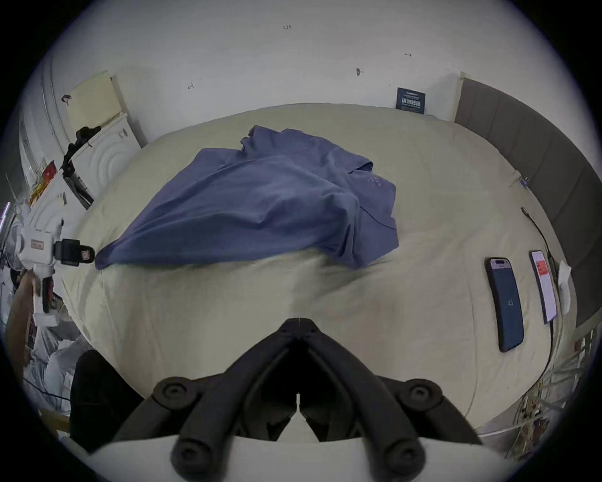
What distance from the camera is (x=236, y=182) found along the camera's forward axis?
10.27 inches

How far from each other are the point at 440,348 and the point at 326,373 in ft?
0.57

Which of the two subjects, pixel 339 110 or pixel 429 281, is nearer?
pixel 429 281

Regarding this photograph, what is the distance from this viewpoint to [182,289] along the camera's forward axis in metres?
0.20

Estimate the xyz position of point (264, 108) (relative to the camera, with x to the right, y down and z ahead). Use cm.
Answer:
(-19.4, -70.1, 75.9)

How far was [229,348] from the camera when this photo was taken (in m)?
0.16

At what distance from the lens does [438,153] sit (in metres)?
0.34

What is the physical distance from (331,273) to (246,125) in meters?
0.65

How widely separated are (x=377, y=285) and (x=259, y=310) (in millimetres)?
136

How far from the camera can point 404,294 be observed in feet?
0.58

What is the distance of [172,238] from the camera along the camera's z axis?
215 millimetres

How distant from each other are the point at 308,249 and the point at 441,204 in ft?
0.81

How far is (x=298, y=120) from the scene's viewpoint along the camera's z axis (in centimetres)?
52.0

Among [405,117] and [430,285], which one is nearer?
[430,285]

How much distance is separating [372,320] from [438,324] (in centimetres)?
8.5

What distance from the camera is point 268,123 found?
1.762ft

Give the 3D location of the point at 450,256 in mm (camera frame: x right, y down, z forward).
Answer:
(210, 22, 193)

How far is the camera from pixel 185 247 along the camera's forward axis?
0.705ft

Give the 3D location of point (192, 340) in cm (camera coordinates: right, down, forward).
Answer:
(-12.8, 11.8, 16.4)

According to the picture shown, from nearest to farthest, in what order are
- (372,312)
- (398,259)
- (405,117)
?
(372,312) → (398,259) → (405,117)

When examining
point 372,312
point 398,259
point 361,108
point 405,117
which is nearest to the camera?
point 372,312

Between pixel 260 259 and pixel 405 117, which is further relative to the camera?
pixel 405 117
